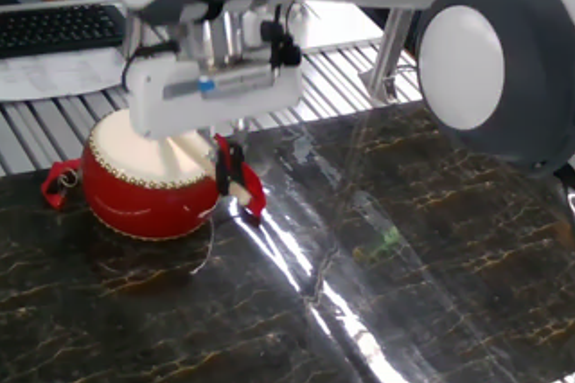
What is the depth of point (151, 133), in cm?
86.6
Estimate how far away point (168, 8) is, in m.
0.705
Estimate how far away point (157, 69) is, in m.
0.847
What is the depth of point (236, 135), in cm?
94.5
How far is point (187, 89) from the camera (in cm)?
87.4
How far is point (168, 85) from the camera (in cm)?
85.7
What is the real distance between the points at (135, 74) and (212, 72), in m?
0.080
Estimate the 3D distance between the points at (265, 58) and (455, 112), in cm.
48.2
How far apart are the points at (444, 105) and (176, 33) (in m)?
0.473
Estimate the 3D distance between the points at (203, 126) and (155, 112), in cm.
5.9
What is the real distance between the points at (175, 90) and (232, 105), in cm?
6.9
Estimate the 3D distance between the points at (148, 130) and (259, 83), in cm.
13.9
